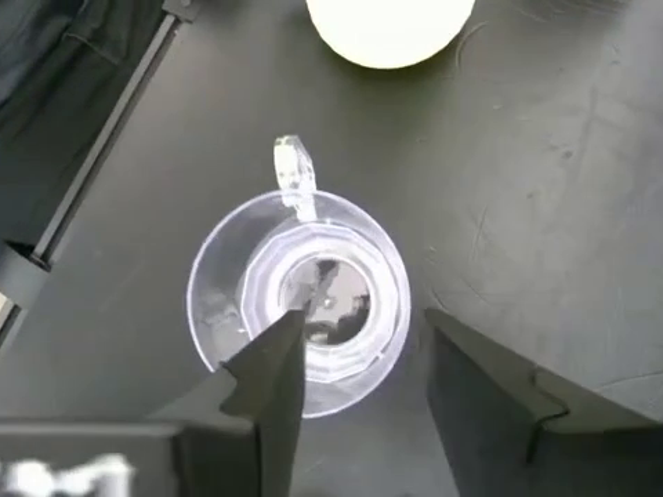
Prompt: Who's closer to the camera, the surface at (x=482, y=402) or the surface at (x=605, y=29)?
A. the surface at (x=482, y=402) B. the surface at (x=605, y=29)
Response: A

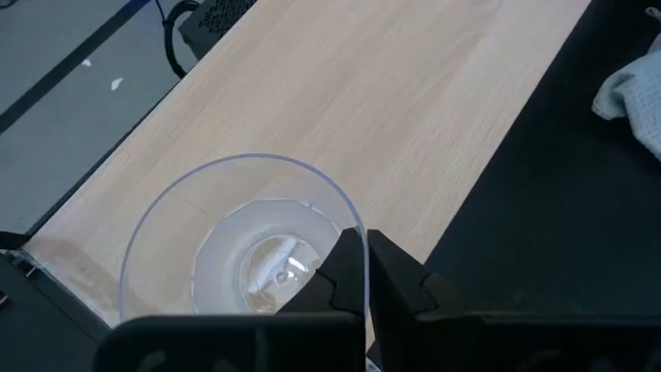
Prompt: Who's closer to the camera, the surface at (x=580, y=287) or the surface at (x=44, y=69)?
A. the surface at (x=580, y=287) B. the surface at (x=44, y=69)
Response: A

